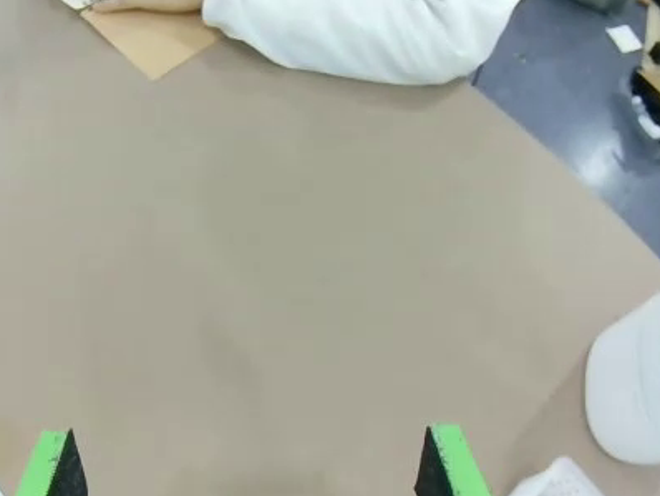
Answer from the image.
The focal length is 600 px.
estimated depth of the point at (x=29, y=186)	515mm
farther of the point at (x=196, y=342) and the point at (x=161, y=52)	The point at (x=161, y=52)
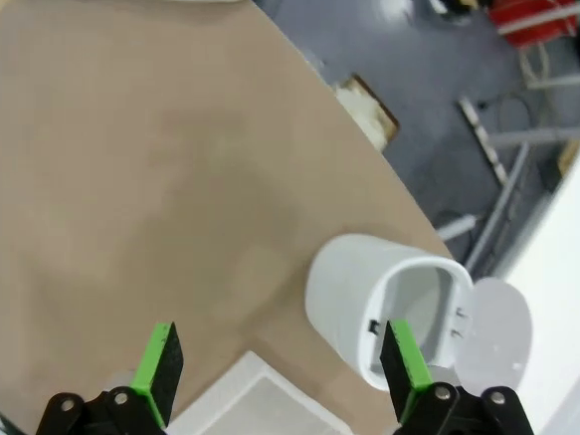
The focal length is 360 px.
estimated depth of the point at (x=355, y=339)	299mm
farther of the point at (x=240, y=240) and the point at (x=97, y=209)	The point at (x=240, y=240)
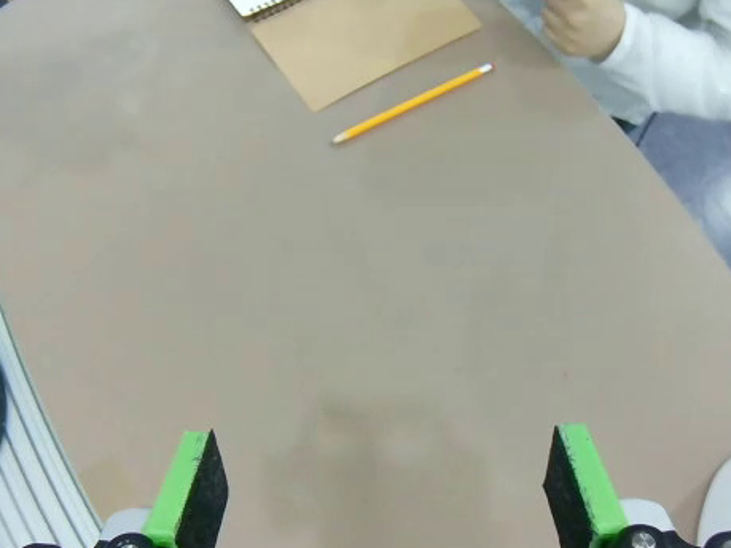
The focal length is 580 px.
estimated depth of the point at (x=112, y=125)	525mm
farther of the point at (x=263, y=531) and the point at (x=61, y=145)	The point at (x=61, y=145)
